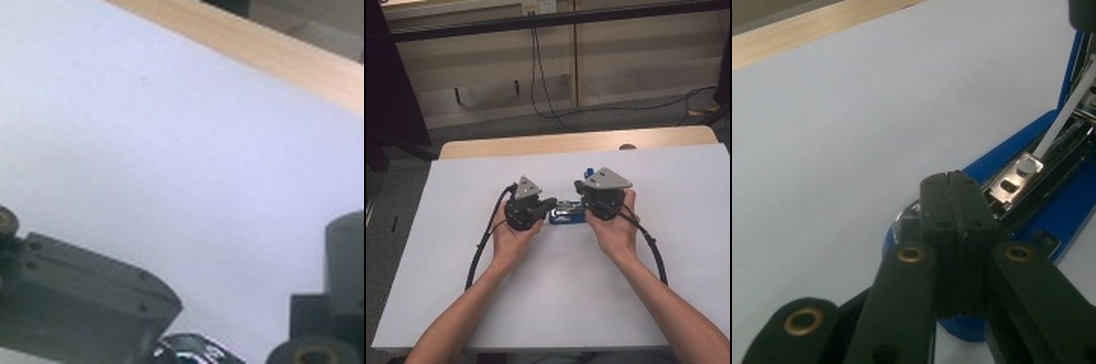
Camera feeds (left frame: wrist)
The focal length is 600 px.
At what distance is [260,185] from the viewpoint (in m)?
0.273

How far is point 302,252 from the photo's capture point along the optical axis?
237 mm

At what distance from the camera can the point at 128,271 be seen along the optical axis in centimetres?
15.6

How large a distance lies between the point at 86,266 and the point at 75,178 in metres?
0.133

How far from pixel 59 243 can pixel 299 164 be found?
6.26 inches

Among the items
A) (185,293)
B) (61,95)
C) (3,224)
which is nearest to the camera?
(3,224)

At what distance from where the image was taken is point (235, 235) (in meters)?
0.246

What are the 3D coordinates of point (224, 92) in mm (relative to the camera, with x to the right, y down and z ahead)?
(25, -50, 344)

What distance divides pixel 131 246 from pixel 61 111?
111mm

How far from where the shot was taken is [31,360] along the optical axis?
20.1 centimetres

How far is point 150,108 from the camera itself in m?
0.329

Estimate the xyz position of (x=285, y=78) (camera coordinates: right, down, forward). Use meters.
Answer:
(0.070, -0.069, 0.401)

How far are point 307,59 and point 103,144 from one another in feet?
0.627

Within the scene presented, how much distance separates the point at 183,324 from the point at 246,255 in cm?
4.1

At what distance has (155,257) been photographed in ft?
0.780

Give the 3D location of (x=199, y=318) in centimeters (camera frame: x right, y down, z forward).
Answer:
(0.7, 4.8, 21.2)

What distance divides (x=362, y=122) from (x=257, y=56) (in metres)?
0.133

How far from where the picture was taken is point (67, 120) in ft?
1.052

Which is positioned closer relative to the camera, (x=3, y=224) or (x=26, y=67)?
(x=3, y=224)

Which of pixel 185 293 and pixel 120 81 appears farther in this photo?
pixel 120 81

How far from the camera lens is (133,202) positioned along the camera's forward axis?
265mm

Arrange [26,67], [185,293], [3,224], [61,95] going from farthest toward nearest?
[26,67] → [61,95] → [185,293] → [3,224]

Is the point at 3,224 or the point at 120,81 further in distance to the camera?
the point at 120,81
